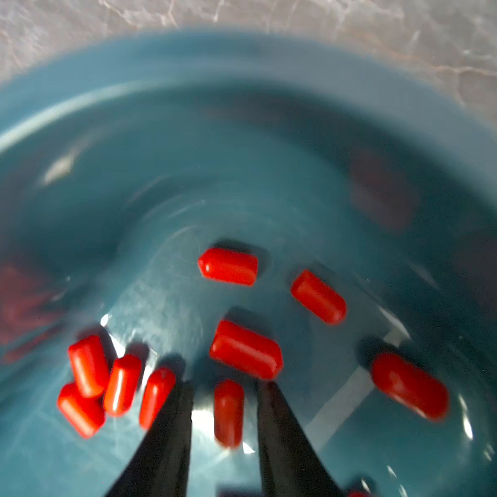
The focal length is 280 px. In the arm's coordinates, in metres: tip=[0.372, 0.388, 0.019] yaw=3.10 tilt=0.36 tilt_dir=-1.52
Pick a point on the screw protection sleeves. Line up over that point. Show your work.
Screw protection sleeves: at (247, 349)
Where the gripper would land: (222, 402)
Error right in the image ~ 0.008 m
Error up in the image ~ 0.019 m
Image right, in the arm's axes = (cos(yaw), sin(yaw)) = (cos(3.10), sin(3.10)) = (-0.999, 0.042)
Image up, in the arm's axes = (-sin(yaw), cos(yaw)) = (-0.042, -0.999)
Move = error right * image right + error up * image up = 0.008 * (-0.999, 0.042) + 0.019 * (-0.042, -0.999) = (-0.009, -0.019) m
New position = tip + move = (0.372, 0.388) + (-0.009, -0.019) = (0.363, 0.369) m
Length of the move = sqrt((-0.009)**2 + (-0.019)**2) = 0.021 m
Lined up before the move (within 0.02 m)? 0.021 >= 0.02, so no
